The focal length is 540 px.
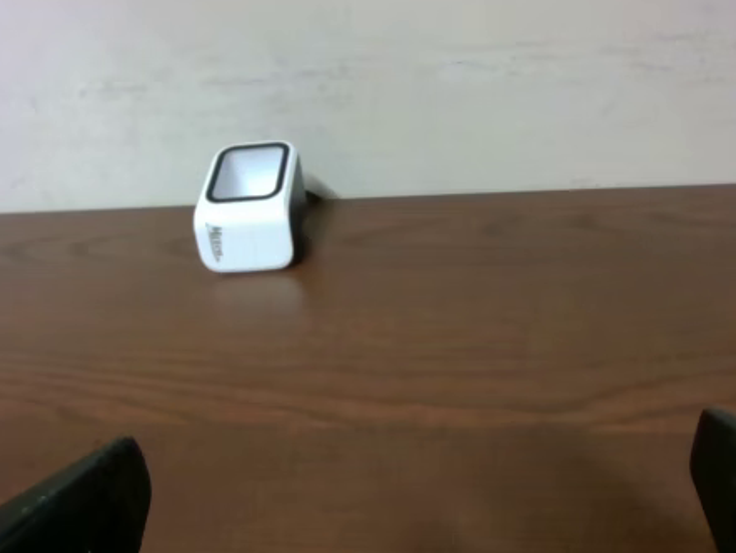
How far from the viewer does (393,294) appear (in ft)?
1.47

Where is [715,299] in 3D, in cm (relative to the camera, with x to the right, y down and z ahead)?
(25.9, 1.7, 38.4)

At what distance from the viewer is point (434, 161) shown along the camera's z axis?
23.27 inches

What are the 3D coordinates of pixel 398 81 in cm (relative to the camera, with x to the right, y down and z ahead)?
(3.2, -20.0, 55.3)

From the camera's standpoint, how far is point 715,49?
18.98 inches

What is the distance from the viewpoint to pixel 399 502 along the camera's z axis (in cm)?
27.9

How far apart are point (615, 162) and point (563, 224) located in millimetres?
107

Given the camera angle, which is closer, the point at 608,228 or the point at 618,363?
the point at 618,363

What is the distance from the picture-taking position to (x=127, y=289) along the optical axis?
514 mm

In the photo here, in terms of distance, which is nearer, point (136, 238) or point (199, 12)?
point (199, 12)

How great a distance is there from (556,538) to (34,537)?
0.24 m

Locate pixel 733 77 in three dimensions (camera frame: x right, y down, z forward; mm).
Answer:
(351, -191, 491)

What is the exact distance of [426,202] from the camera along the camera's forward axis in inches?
23.53

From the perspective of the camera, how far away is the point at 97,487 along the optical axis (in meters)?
0.08

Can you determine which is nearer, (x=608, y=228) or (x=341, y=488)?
(x=341, y=488)

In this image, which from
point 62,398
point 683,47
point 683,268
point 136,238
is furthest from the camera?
point 136,238

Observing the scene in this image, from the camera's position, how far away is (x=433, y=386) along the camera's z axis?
349 mm

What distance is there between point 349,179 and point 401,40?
6.31 inches

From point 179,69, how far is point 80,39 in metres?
0.11

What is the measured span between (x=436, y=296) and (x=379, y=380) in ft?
0.34

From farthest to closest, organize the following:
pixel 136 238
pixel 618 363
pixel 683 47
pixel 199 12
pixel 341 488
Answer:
pixel 136 238, pixel 199 12, pixel 683 47, pixel 618 363, pixel 341 488

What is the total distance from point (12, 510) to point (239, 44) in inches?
22.37

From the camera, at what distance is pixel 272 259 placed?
0.50 meters
